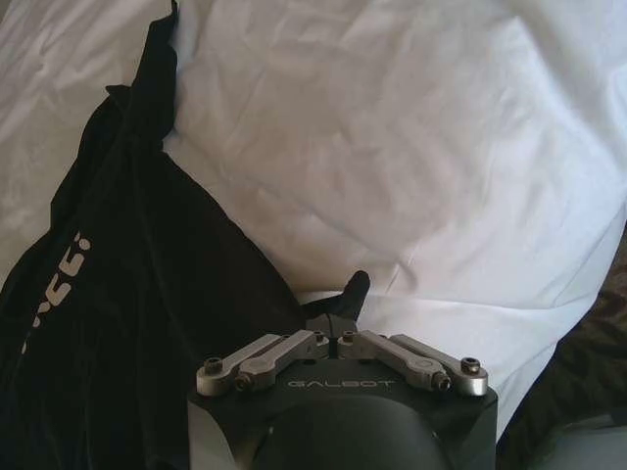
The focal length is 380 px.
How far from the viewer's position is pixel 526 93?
0.871ft

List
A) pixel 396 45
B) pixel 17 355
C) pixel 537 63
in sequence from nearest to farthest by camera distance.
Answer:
pixel 537 63 < pixel 396 45 < pixel 17 355

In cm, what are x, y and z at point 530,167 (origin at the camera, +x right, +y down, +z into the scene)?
(15.6, -5.0, 26.9)

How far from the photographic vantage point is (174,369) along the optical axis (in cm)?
33.1

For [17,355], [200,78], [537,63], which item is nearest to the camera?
[537,63]

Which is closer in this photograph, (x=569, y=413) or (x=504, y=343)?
(x=504, y=343)

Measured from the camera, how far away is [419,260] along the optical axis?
27.6 cm

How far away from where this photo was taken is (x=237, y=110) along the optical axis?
1.237 ft

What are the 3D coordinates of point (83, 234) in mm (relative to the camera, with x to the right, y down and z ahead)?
(-280, -4, 472)

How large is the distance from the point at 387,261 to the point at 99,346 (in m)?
0.321

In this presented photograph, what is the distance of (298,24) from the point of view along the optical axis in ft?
1.145

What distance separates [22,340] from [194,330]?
358 millimetres

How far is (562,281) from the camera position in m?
0.302

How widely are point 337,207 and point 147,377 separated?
22.8cm

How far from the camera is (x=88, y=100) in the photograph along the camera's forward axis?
61.4cm

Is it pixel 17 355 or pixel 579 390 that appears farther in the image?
pixel 579 390

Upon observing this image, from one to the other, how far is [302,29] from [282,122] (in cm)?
8.8

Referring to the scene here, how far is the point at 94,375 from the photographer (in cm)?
38.4

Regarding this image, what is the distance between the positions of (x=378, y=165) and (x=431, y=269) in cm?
8.6

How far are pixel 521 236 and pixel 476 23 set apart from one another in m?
0.158

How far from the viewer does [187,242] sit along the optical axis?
356 mm

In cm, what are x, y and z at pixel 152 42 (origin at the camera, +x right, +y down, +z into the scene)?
(-17.1, -21.3, 41.3)

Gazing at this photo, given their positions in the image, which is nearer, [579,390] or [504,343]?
[504,343]
